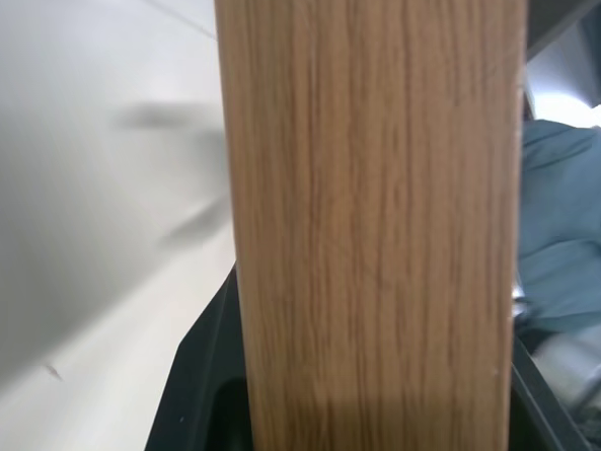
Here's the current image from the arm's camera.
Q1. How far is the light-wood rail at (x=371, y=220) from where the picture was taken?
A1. Depth: 53 millimetres.

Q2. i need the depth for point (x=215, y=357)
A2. Looks like 65 millimetres.

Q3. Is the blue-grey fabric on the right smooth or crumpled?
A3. crumpled

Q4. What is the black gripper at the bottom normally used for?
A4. gripping and holding objects

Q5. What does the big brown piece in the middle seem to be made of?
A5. wood, or a wood-look laminate

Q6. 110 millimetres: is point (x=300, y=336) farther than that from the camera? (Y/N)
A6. N

